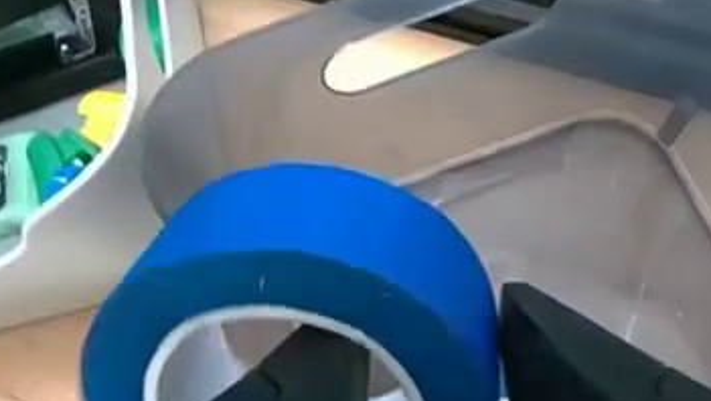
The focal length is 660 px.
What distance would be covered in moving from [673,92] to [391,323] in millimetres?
154

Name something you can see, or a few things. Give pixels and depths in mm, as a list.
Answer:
- blue tape roll [298, 316]: 81 mm

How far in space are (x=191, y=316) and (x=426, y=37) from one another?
165 millimetres

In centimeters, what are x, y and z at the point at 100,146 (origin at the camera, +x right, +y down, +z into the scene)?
(-8.0, -1.7, 20.6)

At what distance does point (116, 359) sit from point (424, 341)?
4.0 centimetres

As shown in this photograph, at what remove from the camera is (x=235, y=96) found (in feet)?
0.49

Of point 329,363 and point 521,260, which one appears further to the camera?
point 521,260

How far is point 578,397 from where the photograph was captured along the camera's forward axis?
2.94 inches

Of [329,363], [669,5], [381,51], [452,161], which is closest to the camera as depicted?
[329,363]

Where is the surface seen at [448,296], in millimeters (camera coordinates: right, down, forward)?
(12, 12, 83)

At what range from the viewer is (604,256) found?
0.19 m

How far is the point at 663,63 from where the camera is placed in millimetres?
186

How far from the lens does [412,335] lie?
8.0cm

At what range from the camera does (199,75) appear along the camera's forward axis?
137 mm

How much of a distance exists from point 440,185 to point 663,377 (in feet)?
0.44

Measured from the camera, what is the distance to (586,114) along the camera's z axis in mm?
203

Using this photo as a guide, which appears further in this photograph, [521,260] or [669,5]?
[521,260]

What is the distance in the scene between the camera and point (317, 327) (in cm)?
8.5
